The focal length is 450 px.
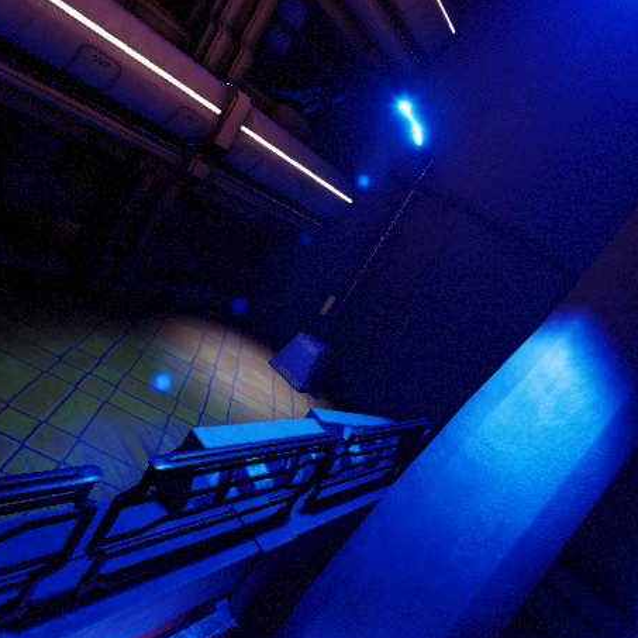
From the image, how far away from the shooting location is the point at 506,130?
9730 mm

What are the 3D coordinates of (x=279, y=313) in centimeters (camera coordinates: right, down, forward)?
(-113, -21, 1237)

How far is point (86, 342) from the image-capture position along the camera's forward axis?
693cm

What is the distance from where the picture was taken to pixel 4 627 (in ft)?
9.80

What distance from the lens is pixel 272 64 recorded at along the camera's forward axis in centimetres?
896

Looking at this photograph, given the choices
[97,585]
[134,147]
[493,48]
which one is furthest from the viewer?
[493,48]

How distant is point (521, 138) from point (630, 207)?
2813mm

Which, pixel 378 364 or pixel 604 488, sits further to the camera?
pixel 378 364

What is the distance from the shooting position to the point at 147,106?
6542 millimetres

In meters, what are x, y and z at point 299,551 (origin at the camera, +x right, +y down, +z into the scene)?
(-0.28, 2.83, 5.94)

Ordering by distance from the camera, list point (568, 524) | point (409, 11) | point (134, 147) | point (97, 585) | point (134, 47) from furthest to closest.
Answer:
point (409, 11)
point (134, 147)
point (134, 47)
point (568, 524)
point (97, 585)

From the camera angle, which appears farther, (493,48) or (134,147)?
(493,48)

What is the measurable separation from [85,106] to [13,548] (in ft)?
18.6

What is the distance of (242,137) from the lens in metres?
7.96

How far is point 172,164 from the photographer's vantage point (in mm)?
7696

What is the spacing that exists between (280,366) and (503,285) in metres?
5.34

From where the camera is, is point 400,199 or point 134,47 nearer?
point 134,47

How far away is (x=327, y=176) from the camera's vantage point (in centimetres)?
1032

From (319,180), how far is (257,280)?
352cm

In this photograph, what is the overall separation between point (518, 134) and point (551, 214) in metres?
1.89

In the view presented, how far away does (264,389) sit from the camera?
9.27 m

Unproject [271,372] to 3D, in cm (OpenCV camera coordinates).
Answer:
(-112, 115, 1025)

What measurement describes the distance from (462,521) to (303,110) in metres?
8.93
